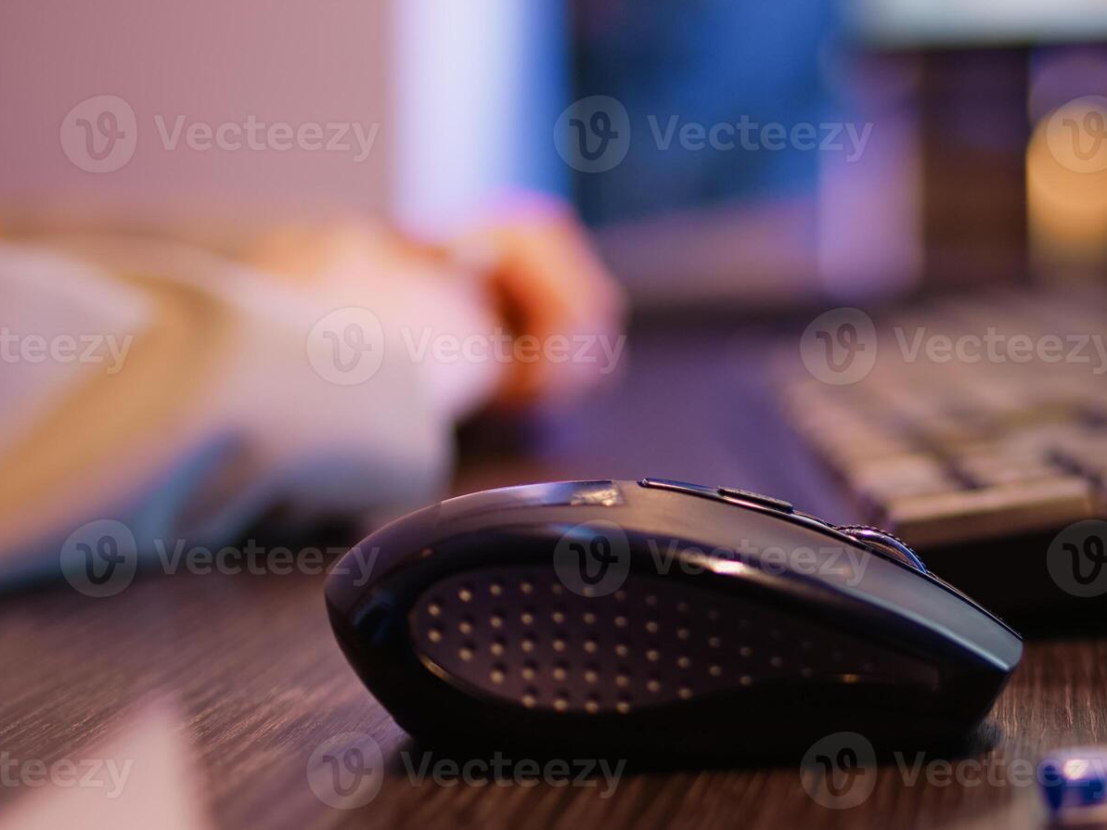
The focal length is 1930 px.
longest dimension the wireless computer mouse located at 656,625
Answer: 100 mm.
Need depth of the wireless computer mouse located at 656,625 from the camera.
Answer: 277 mm.
